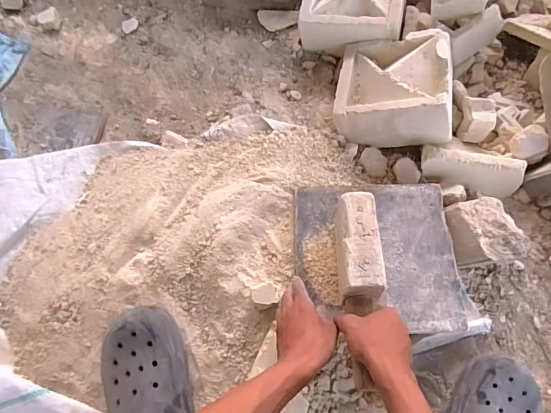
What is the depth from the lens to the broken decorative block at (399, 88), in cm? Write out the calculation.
Edge pixels: (335, 90), (452, 90)
Real size across the line of sight ≈ 22.2 cm
Size in pixels = 452 - 335 = 117 px
Focal length ≈ 420 px
Distance from the camera = focal length * real size / size in pixels = 420 * 22.2 / 117 = 79.7 cm
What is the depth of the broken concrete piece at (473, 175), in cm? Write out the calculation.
Edge pixels: (421, 157), (522, 182)
Real size across the line of sight ≈ 18.5 cm
Size in pixels = sqrt((522 - 421)^2 + (182 - 157)^2) = 104 px
Distance from the camera = focal length * real size / size in pixels = 420 * 18.5 / 104 = 74.7 cm
